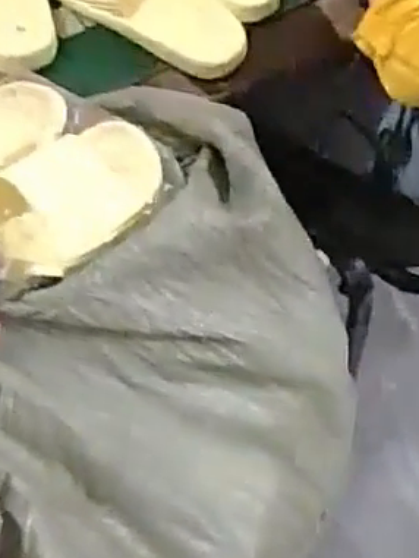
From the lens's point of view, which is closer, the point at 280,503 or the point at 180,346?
the point at 180,346

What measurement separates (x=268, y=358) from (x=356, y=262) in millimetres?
482

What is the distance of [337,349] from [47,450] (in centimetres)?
30.5

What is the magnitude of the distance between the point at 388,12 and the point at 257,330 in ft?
1.14

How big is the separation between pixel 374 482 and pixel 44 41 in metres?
0.97

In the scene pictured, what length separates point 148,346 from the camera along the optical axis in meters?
0.71

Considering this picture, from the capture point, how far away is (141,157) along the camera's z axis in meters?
0.70

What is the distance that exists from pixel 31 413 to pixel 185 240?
171 mm

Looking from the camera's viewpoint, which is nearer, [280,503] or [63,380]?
[63,380]

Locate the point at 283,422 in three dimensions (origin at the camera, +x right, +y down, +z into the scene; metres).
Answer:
(0.066, 0.128, 0.804)

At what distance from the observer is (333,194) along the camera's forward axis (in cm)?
118.0

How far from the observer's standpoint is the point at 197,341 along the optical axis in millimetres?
720

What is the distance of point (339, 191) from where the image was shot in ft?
3.86

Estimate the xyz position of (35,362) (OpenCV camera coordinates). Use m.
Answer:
(-0.129, 0.062, 0.667)

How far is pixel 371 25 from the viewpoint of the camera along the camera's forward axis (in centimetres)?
86.1

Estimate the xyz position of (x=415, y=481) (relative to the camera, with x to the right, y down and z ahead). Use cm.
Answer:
(34.9, 34.3, 154.2)

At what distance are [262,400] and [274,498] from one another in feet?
0.29

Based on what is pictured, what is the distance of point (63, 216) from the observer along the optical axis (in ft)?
2.28

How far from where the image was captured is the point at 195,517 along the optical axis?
28.48 inches

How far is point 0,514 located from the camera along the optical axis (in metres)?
0.61
